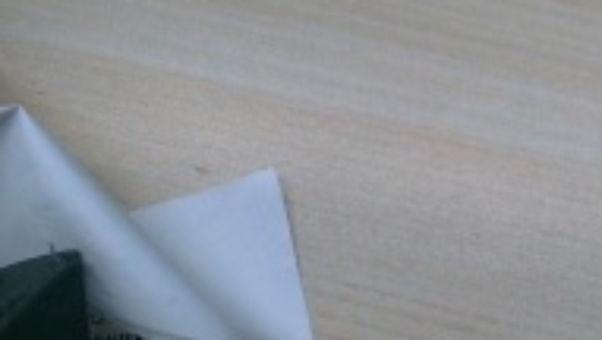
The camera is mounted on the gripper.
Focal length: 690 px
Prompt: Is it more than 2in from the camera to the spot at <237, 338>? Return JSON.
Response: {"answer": true}

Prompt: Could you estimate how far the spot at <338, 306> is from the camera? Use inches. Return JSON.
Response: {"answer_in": 4.1}

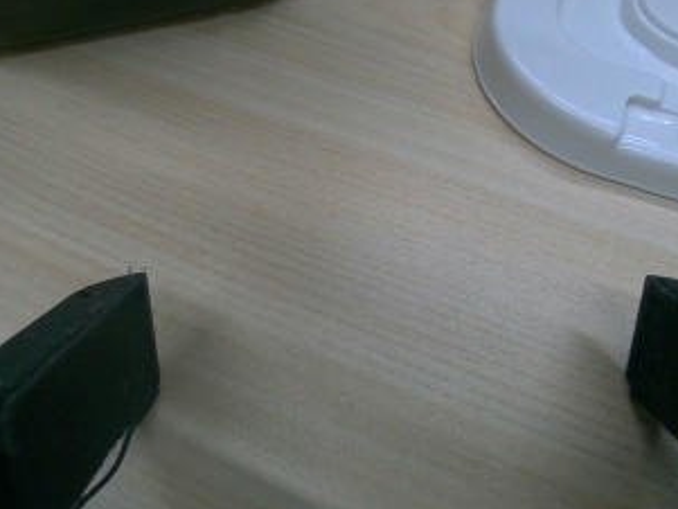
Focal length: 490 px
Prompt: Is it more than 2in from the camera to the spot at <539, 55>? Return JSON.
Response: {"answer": true}

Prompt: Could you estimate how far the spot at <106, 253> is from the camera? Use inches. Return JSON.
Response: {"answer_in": 4.4}

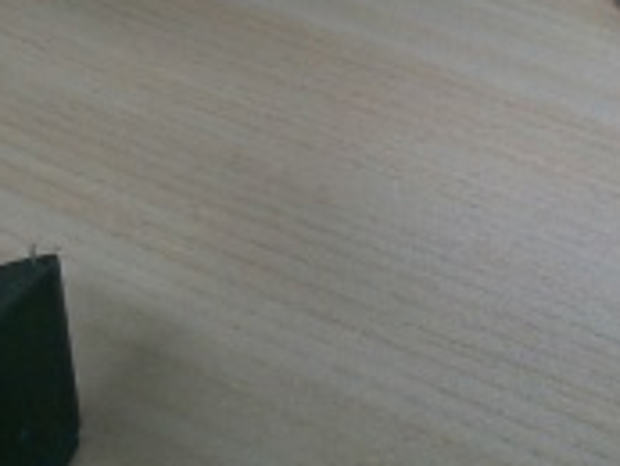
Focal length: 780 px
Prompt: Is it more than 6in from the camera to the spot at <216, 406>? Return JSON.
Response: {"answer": false}

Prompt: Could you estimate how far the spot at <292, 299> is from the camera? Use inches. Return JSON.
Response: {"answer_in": 4.2}

